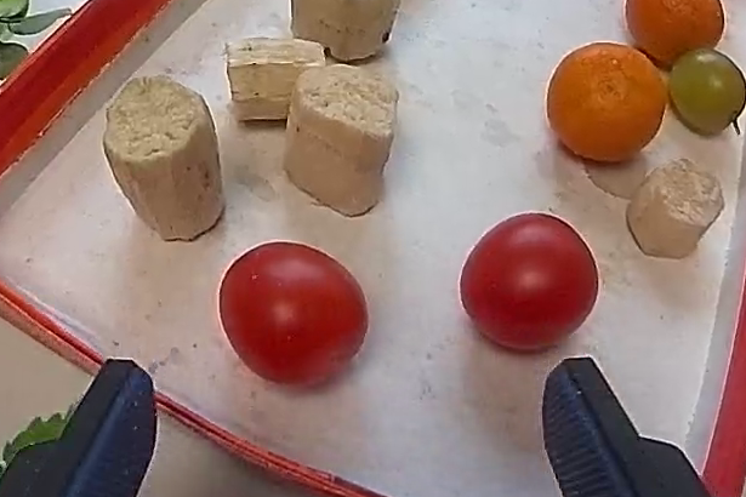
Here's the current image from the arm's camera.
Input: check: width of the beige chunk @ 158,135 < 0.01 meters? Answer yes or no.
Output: No
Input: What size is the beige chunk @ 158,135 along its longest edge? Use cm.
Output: 4.2 centimeters
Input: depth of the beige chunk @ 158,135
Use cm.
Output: 17.3 centimeters
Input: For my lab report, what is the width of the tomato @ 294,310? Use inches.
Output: 1.3 inches
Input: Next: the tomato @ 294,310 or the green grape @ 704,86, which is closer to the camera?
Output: The tomato
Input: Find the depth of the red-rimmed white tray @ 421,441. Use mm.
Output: 166 millimeters
